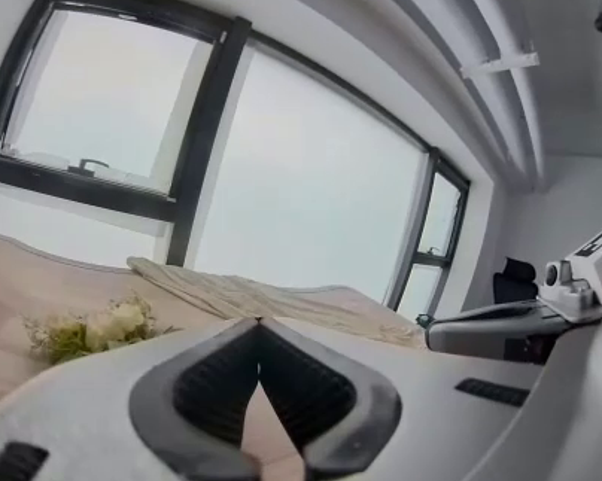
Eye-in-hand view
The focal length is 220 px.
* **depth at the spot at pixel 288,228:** 47.1 inches.
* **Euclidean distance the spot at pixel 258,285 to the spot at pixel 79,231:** 30.3 inches.
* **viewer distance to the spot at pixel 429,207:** 75.4 inches.
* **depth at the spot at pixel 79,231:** 25.3 inches.
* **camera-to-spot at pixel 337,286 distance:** 38.5 inches.
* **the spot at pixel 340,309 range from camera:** 28.9 inches.
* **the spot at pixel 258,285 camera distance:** 28.6 inches.
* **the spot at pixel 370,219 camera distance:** 60.6 inches.
